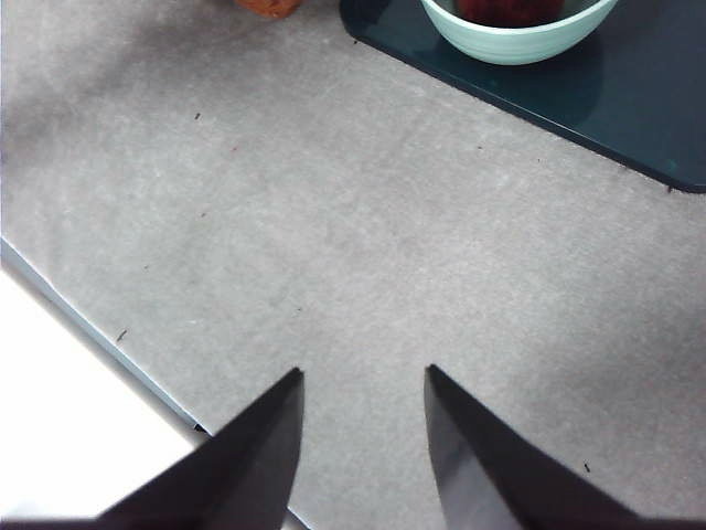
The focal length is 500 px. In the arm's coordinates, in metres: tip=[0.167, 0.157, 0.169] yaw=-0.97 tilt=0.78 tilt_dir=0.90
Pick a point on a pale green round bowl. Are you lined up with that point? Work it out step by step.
Pale green round bowl: pixel (537, 43)
Where the gripper would land if it went straight down: (441, 421)
Error right in the image ≈ 0.065 m
Error up in the image ≈ 0.178 m
Image right, in the arm's axes = (cos(yaw), sin(yaw)) = (cos(-0.97), sin(-0.97)) = (0.565, -0.825)
Image up, in the arm's axes = (-sin(yaw), cos(yaw)) = (0.825, 0.565)
Move = error right × image right + error up × image up = 0.065 × (0.565, -0.825) + 0.178 × (0.825, 0.565) = (0.184, 0.047) m
Target = tip + move = (0.167, 0.157) + (0.184, 0.047) = (0.351, 0.204) m
Length of the move = √(0.184² + 0.047²) = 0.190 m
Lined up (within 0.02 m)? 0.190 ≥ 0.02, so no
